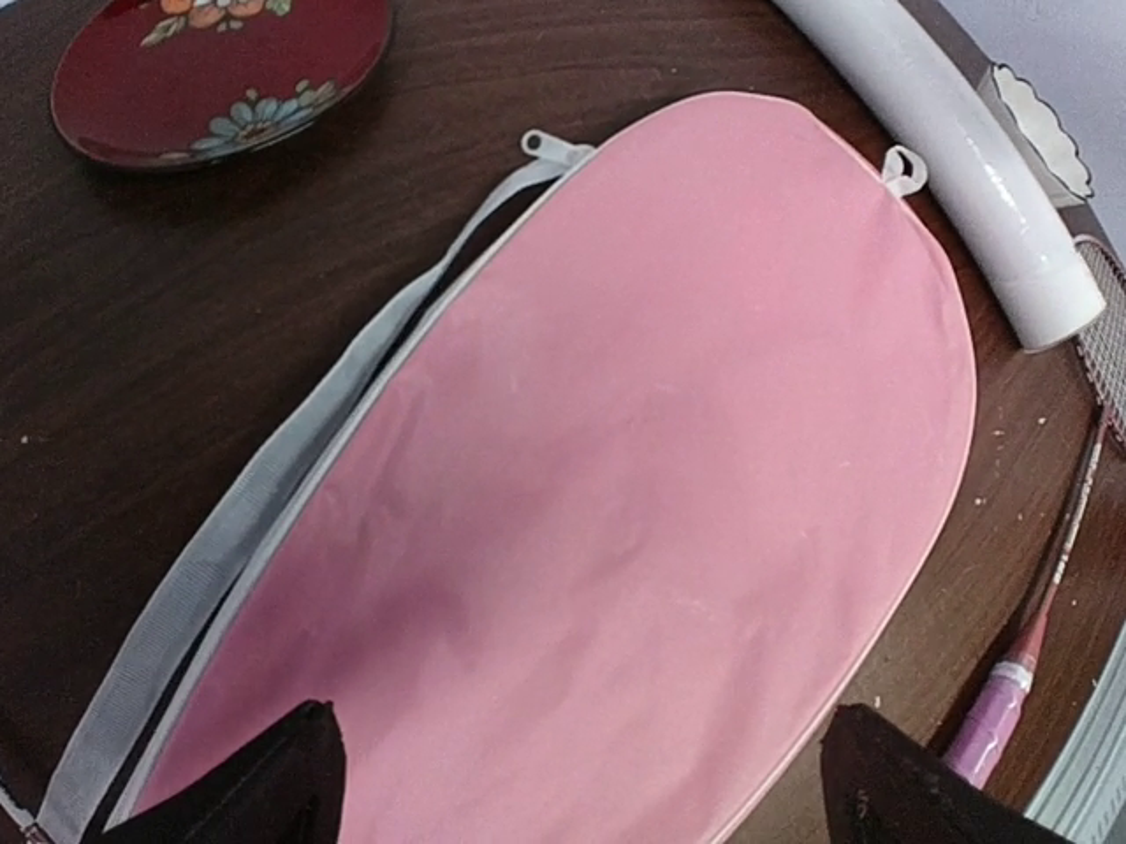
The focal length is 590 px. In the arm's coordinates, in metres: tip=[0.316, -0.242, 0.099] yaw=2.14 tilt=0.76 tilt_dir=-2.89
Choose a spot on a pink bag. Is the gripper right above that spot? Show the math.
Pink bag: pixel (600, 519)
Going straight down, the gripper lands at: (505, 686)
Error right in the image ≈ 0.030 m
Error up in the image ≈ 0.054 m
Image right, in the arm's axes = (cos(yaw), sin(yaw)) = (cos(2.14), sin(2.14)) = (-0.539, 0.842)
Image up, in the arm's axes = (-sin(yaw), cos(yaw)) = (-0.842, -0.539)
Move = error right * image right + error up * image up = 0.030 * (-0.539, 0.842) + 0.054 * (-0.842, -0.539) = (-0.062, -0.004) m
Target = tip + move = (0.316, -0.242) + (-0.062, -0.004) = (0.254, -0.246) m
Distance to move = sqrt((-0.062)^2 + (-0.004)^2) = 0.062 m
Lined up (within 0.02 m)? 0.062 >= 0.02, so no
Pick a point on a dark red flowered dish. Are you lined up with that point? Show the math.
Dark red flowered dish: pixel (166, 83)
Going straight down, the gripper lands at: (505, 686)
Error right in the image ≈ -0.164 m
Error up in the image ≈ 0.220 m
Image right, in the arm's axes = (cos(yaw), sin(yaw)) = (cos(2.14), sin(2.14)) = (-0.539, 0.842)
Image up, in the arm's axes = (-sin(yaw), cos(yaw)) = (-0.842, -0.539)
Move = error right * image right + error up * image up = -0.164 * (-0.539, 0.842) + 0.220 * (-0.842, -0.539) = (-0.097, -0.257) m
Target = tip + move = (0.316, -0.242) + (-0.097, -0.257) = (0.219, -0.499) m
Distance to move = sqrt((-0.097)^2 + (-0.257)^2) = 0.275 m
Lined up (within 0.02 m)? 0.275 >= 0.02, so no
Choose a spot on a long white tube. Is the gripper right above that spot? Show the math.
Long white tube: pixel (877, 44)
Going straight down, the gripper lands at: (505, 686)
Error right in the image ≈ 0.197 m
Error up in the image ≈ 0.334 m
Image right, in the arm's axes = (cos(yaw), sin(yaw)) = (cos(2.14), sin(2.14)) = (-0.539, 0.842)
Image up, in the arm's axes = (-sin(yaw), cos(yaw)) = (-0.842, -0.539)
Move = error right * image right + error up * image up = 0.197 * (-0.539, 0.842) + 0.334 * (-0.842, -0.539) = (-0.387, -0.014) m
Target = tip + move = (0.316, -0.242) + (-0.387, -0.014) = (-0.071, -0.256) m
Distance to move = sqrt((-0.387)^2 + (-0.014)^2) = 0.387 m
Lined up (within 0.02 m)? 0.387 >= 0.02, so no
